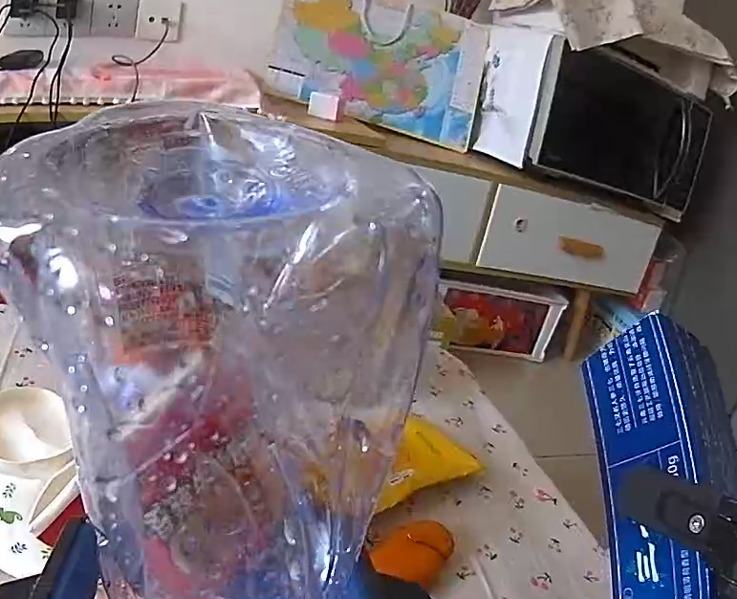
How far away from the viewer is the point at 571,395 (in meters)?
1.22

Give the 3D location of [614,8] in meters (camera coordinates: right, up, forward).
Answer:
(0.464, 0.515, 0.893)

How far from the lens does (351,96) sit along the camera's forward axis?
1.09 meters

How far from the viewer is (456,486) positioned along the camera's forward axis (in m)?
0.38

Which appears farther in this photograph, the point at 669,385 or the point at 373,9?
the point at 373,9

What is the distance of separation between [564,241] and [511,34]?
0.41 meters

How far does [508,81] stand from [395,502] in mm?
939

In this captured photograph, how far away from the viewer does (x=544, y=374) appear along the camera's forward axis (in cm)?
126.5

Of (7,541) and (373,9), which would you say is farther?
(373,9)

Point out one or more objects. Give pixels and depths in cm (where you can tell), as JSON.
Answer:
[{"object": "crumpled clear plastic bottle", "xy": [222, 377]}, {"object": "white mug", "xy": [21, 463], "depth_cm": 19.8}, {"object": "yellow packet", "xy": [432, 468], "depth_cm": 37.0}]

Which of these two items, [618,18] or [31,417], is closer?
[31,417]

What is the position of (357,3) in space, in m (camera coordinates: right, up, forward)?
(0.011, 0.585, 1.070)

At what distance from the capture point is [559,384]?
4.100 ft

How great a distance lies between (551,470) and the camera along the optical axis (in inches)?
38.17

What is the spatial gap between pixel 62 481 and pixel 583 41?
3.304ft

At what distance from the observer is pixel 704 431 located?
0.18 metres

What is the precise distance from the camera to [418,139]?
112.5 cm

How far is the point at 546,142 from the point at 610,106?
0.17 metres
